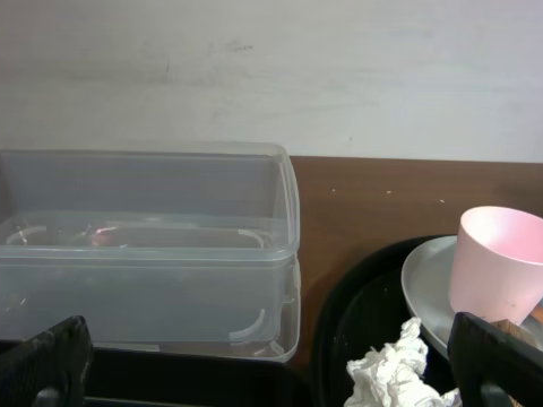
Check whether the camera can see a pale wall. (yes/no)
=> Yes
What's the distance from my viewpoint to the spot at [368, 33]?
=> 53 centimeters, roughly.
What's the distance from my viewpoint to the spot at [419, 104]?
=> Roughly 59 centimeters from the viewpoint.
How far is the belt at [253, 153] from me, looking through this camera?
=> This photo doesn't show any belt.
